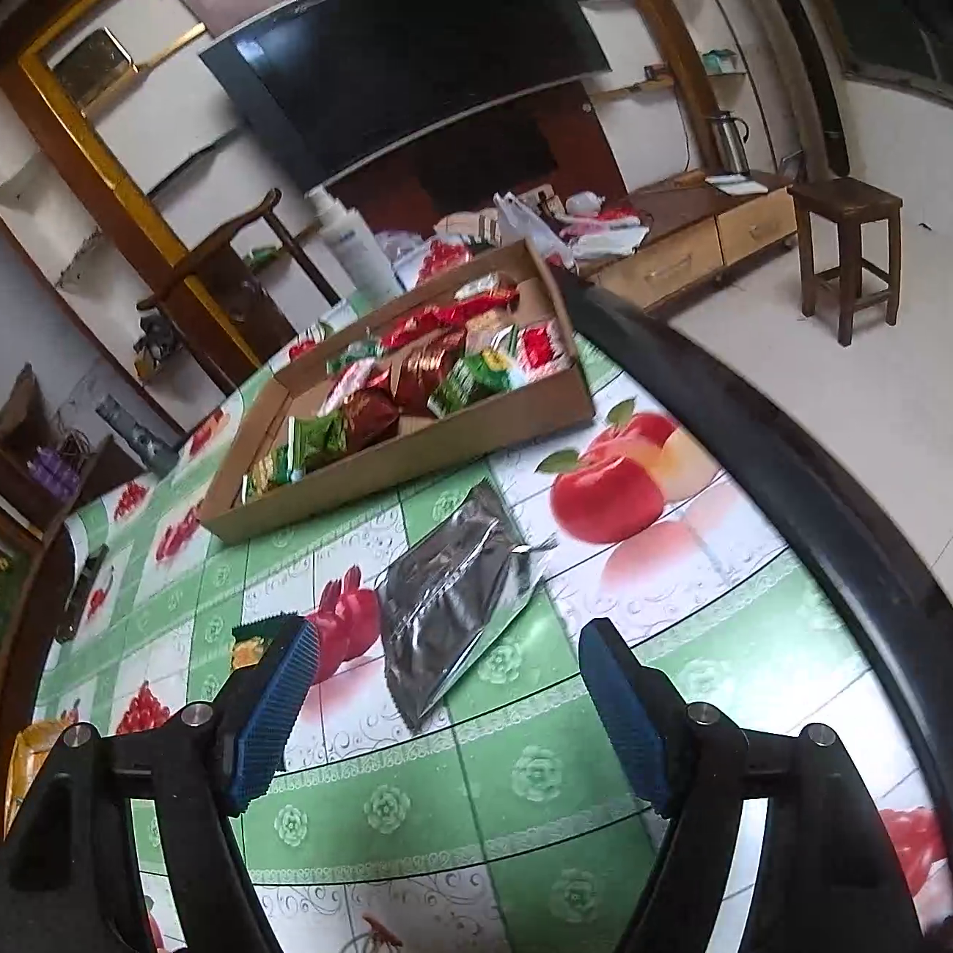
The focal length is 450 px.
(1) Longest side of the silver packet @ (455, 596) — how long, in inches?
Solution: 3.6 in.
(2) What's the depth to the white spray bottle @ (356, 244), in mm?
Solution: 390 mm.
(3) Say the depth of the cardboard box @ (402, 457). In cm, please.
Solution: 25.4 cm.
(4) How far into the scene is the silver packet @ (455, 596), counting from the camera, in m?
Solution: 0.190 m.
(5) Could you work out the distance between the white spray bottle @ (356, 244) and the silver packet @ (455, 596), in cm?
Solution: 37.0 cm.
